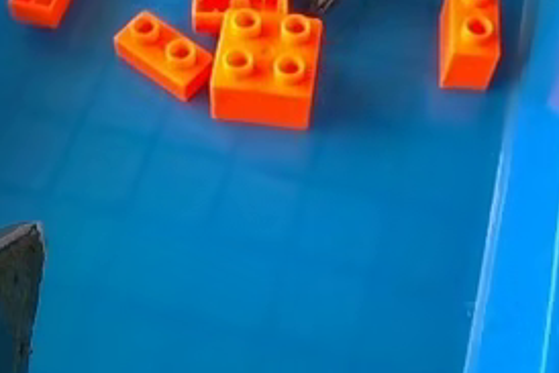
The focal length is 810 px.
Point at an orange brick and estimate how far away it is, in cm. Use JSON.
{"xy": [268, 51], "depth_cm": 23.7}
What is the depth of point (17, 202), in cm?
23.4
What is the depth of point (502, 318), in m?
0.198
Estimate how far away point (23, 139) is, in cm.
24.4
